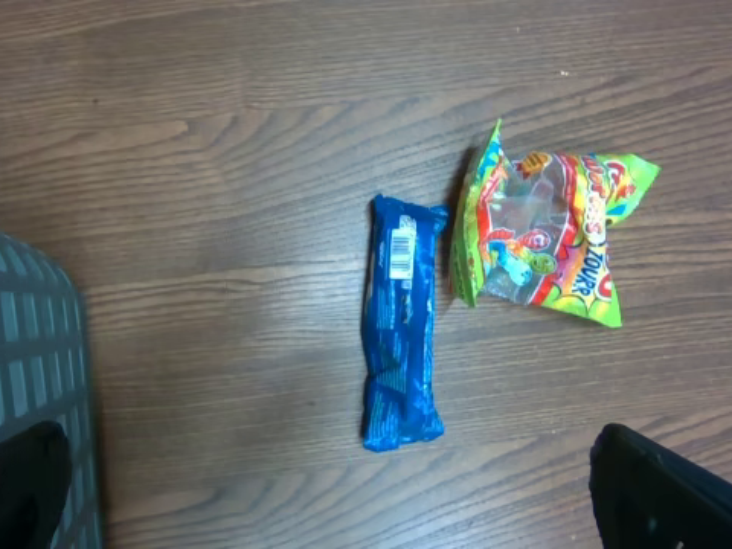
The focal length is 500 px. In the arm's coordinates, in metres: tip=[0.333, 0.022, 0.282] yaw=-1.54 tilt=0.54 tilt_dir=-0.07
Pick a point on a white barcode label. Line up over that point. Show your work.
White barcode label: pixel (401, 235)
Spot straight below the gripper: (299, 350)
Error right in the image ~ 0.075 m
Error up in the image ~ 0.087 m
Image right, in the arm's axes = (cos(yaw), sin(yaw)) = (cos(-1.54), sin(-1.54)) = (0.031, -1.000)
Image up, in the arm's axes = (-sin(yaw), cos(yaw)) = (1.000, 0.031)
Move = error right * image right + error up * image up = 0.075 * (0.031, -1.000) + 0.087 * (1.000, 0.031) = (0.089, -0.072) m
New position = tip + move = (0.333, 0.022) + (0.089, -0.072) = (0.422, -0.050) m
Distance to move = sqrt(0.089**2 + (-0.072)**2) = 0.114 m
Lined up before the move (within 0.02 m)? 0.114 >= 0.02, so no
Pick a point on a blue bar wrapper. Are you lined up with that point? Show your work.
Blue bar wrapper: pixel (401, 420)
Spot straight below the gripper: (299, 350)
Error right in the image ~ 0.077 m
Error up in the image ~ -0.049 m
Image right, in the arm's axes = (cos(yaw), sin(yaw)) = (cos(-1.54), sin(-1.54)) = (0.031, -1.000)
Image up, in the arm's axes = (-sin(yaw), cos(yaw)) = (1.000, 0.031)
Move = error right * image right + error up * image up = 0.077 * (0.031, -1.000) + (-0.049) * (1.000, 0.031) = (-0.047, -0.079) m
New position = tip + move = (0.333, 0.022) + (-0.047, -0.079) = (0.286, -0.057) m
Distance to move = sqrt((-0.047)**2 + (-0.079)**2) = 0.092 m
Lined up (within 0.02 m)? 0.092 >= 0.02, so no
